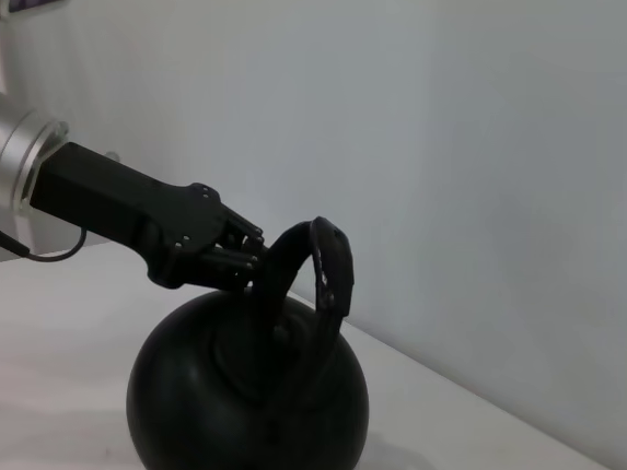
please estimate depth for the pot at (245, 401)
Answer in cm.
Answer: In camera coordinates, the pot at (245, 401) has a depth of 30.8 cm.
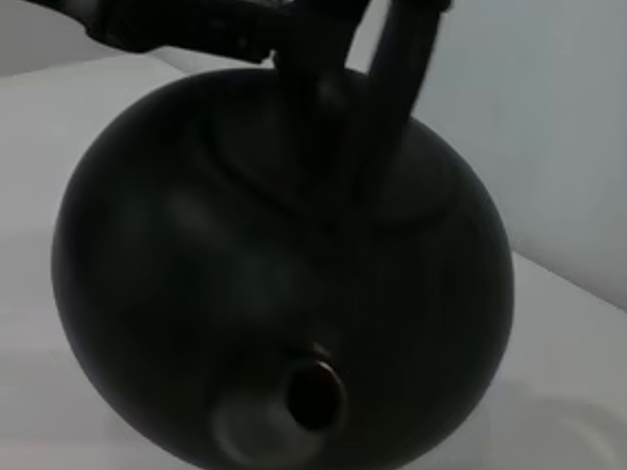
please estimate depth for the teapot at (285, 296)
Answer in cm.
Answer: In camera coordinates, the teapot at (285, 296) has a depth of 31.9 cm.
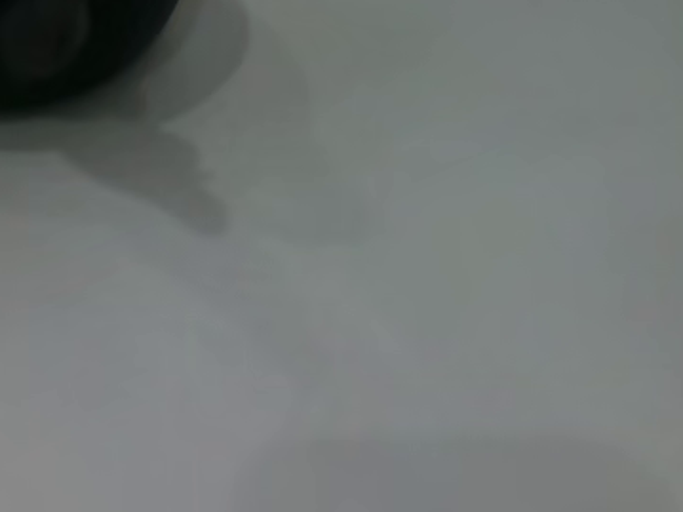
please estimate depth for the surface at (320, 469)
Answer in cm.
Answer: In camera coordinates, the surface at (320, 469) has a depth of 27.4 cm.
